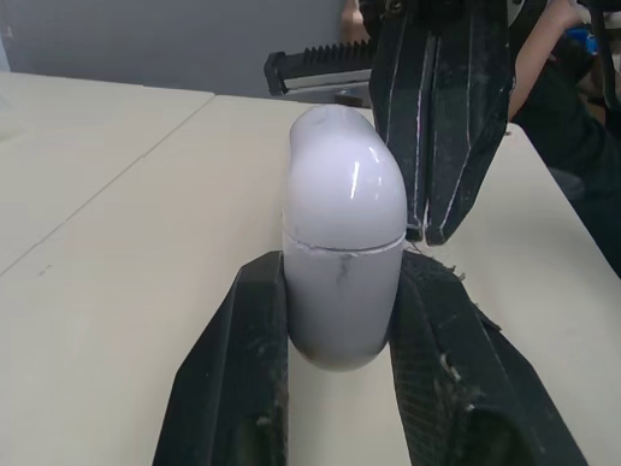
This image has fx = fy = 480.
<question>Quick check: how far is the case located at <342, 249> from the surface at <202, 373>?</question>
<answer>Around 2.7 cm</answer>
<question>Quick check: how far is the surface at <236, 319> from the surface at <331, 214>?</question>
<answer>Around 2.1 cm</answer>
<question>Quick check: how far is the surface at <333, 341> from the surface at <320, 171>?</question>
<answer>Around 2.8 cm</answer>
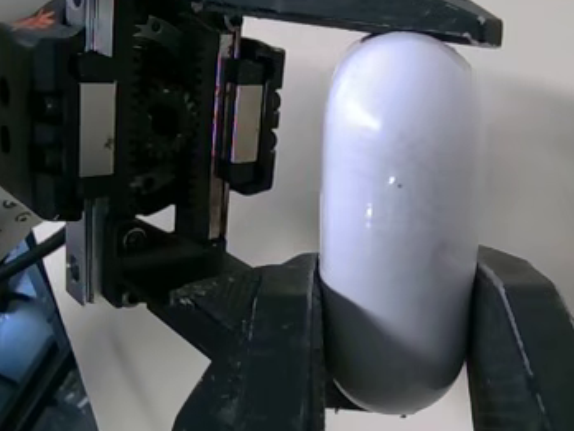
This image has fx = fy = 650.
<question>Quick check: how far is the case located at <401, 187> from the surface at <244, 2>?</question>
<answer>Around 5.3 cm</answer>
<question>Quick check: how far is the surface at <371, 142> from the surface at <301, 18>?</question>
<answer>Around 3.6 cm</answer>
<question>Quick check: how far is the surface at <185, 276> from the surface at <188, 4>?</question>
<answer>Around 5.9 cm</answer>
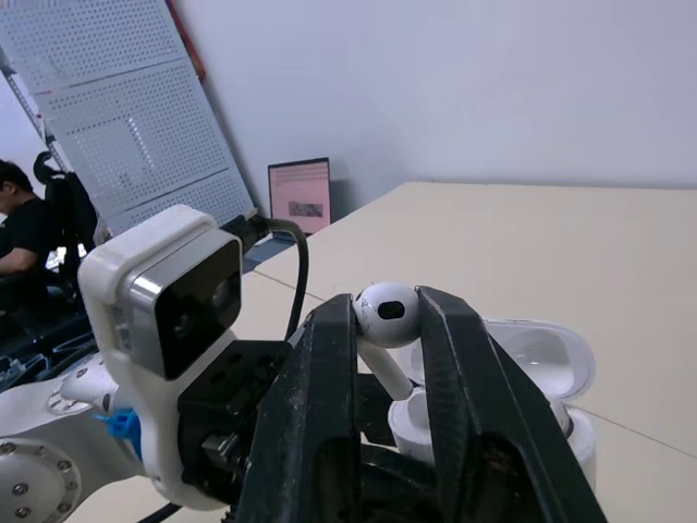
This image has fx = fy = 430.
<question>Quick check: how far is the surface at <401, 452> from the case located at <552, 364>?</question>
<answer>Around 4.7 cm</answer>
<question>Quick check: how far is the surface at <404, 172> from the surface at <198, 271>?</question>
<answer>Around 82.9 cm</answer>
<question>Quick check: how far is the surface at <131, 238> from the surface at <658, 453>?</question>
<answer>Around 30.9 cm</answer>
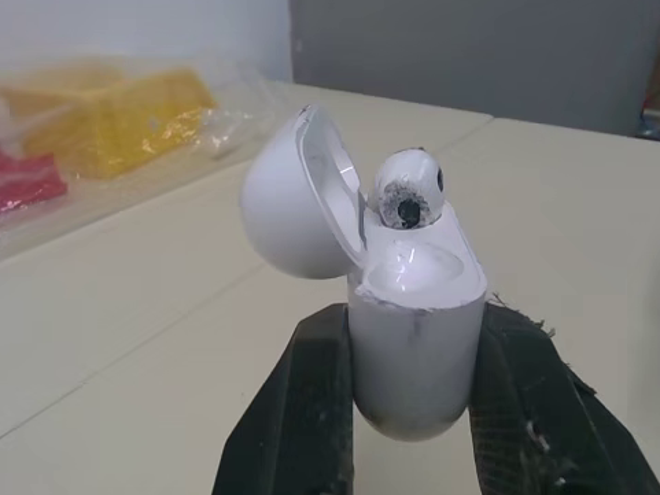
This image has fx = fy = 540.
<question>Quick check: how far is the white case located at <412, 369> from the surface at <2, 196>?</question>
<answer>Around 44.4 cm</answer>
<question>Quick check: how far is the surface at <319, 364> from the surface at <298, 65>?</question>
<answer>Around 90.8 cm</answer>
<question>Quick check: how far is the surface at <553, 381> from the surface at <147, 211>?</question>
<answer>Around 42.9 cm</answer>
